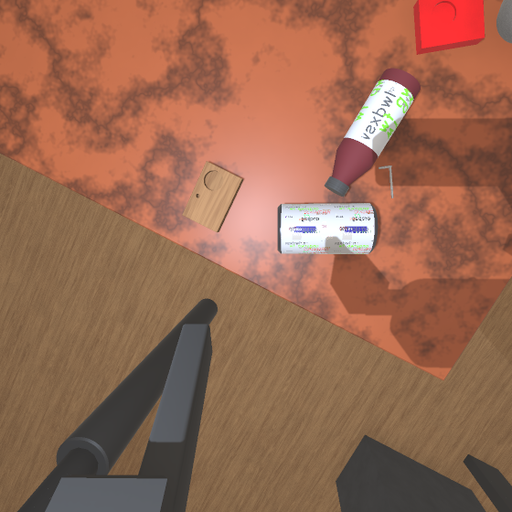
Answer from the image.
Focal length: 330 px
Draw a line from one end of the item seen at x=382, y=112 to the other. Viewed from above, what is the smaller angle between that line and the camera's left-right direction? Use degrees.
60

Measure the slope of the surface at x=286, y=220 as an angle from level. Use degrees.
21

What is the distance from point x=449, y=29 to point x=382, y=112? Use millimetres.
138

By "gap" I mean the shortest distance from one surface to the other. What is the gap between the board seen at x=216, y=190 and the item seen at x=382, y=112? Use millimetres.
111

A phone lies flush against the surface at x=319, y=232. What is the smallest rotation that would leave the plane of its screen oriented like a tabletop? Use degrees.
5

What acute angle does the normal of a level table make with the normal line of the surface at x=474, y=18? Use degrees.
0

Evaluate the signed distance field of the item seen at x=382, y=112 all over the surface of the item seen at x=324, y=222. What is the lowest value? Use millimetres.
9

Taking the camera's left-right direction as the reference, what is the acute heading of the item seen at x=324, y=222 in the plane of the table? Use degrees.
0

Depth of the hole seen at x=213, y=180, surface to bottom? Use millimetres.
8

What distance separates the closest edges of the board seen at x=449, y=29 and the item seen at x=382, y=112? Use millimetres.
48

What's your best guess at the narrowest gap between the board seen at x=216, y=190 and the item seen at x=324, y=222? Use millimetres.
63

